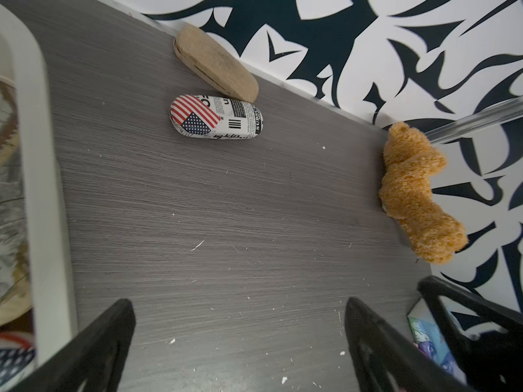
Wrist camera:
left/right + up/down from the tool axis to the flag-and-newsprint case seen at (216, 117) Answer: 2.6 cm to the left, 2.6 cm up
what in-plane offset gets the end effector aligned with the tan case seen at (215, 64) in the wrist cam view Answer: 3.1 cm to the left, 9.6 cm up
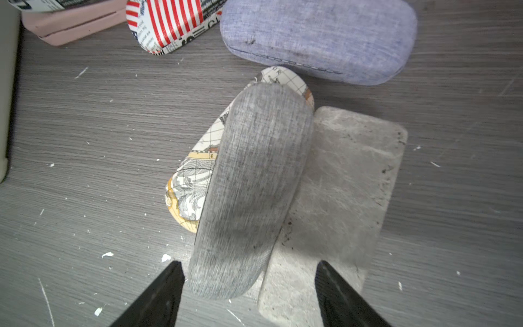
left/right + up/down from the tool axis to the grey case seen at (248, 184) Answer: 0.3 cm to the left, 2.9 cm up
